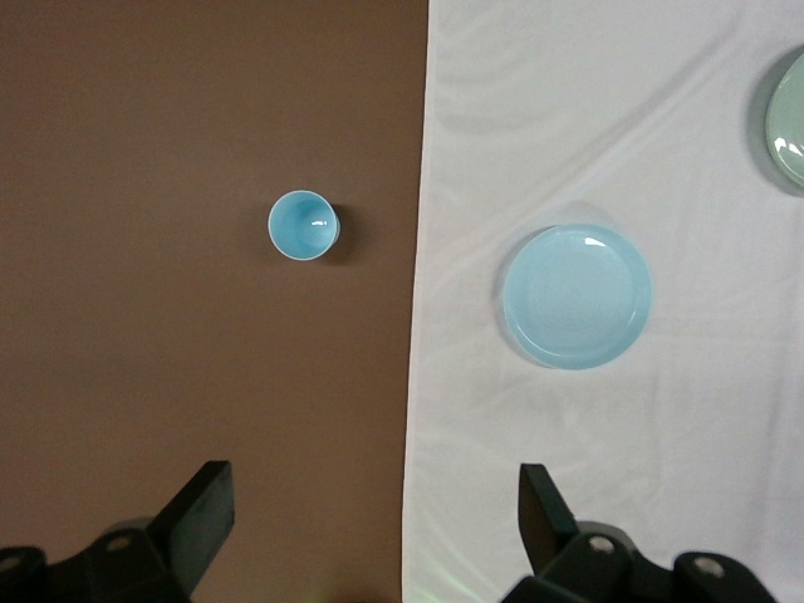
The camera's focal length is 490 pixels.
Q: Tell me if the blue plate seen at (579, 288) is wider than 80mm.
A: Yes.
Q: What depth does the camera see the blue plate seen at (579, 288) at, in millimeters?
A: 612mm.
